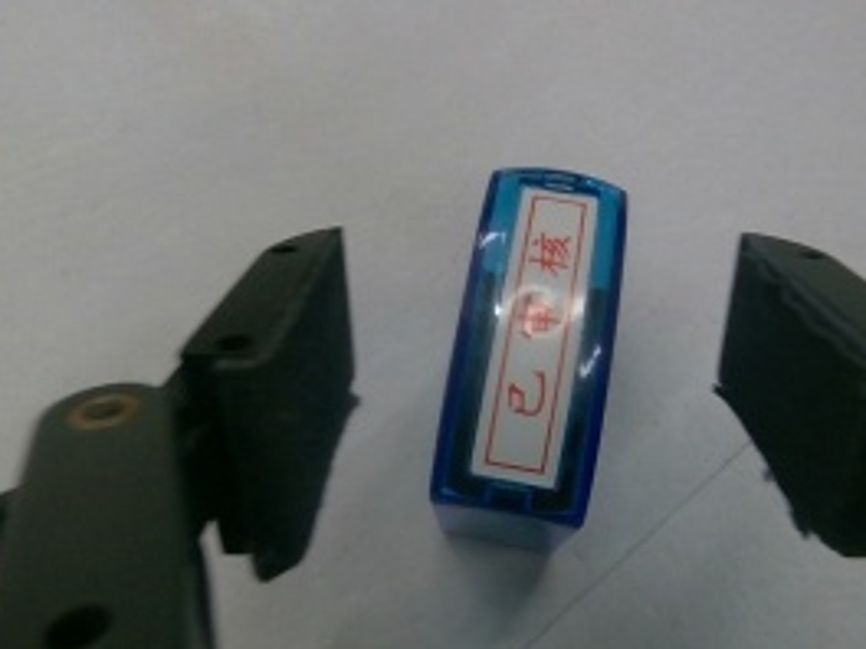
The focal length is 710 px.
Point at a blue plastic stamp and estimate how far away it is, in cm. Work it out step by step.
Location: (533, 345)
Edge pixels: (456, 345), (608, 369)
Apparent size = √((608 − 456)² + (369 − 345)²) = 154 px
Actual size ≈ 2.4 cm
Depth = focal length × actual size ÷ apparent size = 710 × 2.4 ÷ 154 = 11.1 cm
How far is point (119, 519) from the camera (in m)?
0.061
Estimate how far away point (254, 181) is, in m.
0.156
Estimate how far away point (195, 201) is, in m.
0.154
